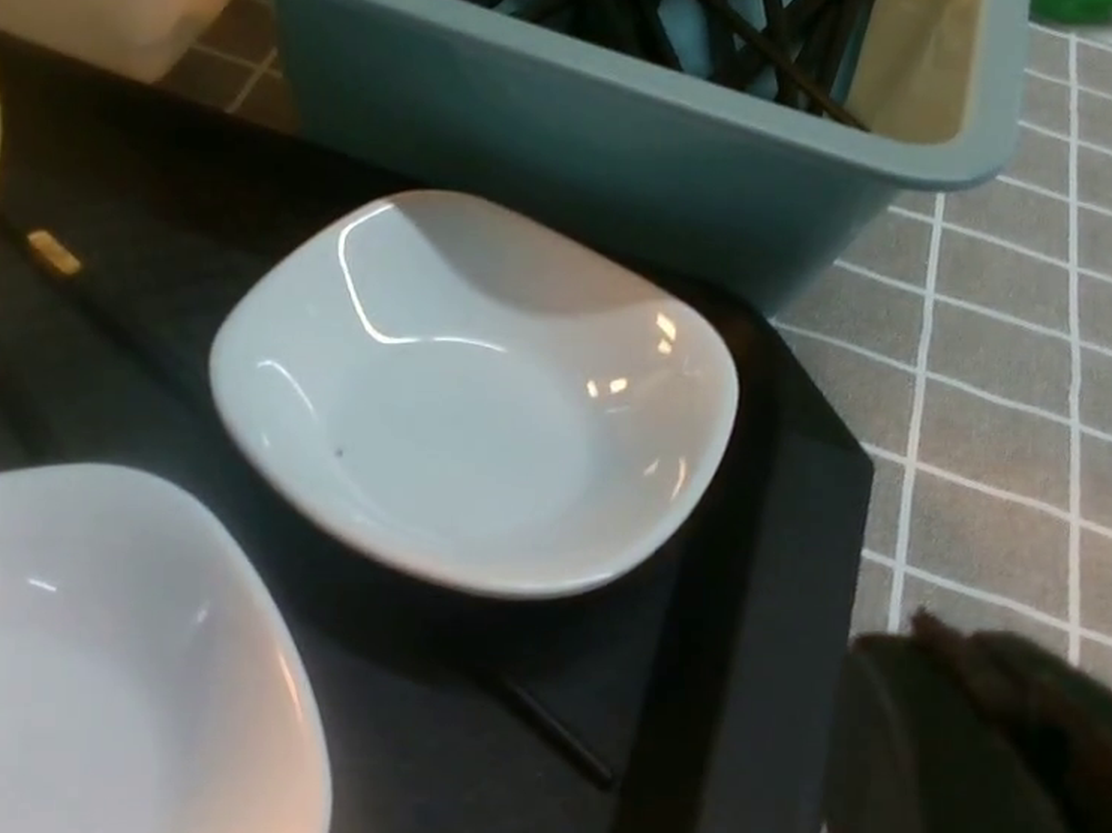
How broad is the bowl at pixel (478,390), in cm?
12.8cm wide.
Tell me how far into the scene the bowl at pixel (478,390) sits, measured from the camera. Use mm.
Maybe 386mm.
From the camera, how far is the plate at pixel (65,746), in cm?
Depth: 30.2cm.
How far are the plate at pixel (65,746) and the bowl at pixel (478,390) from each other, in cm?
They're about 14.8cm apart.
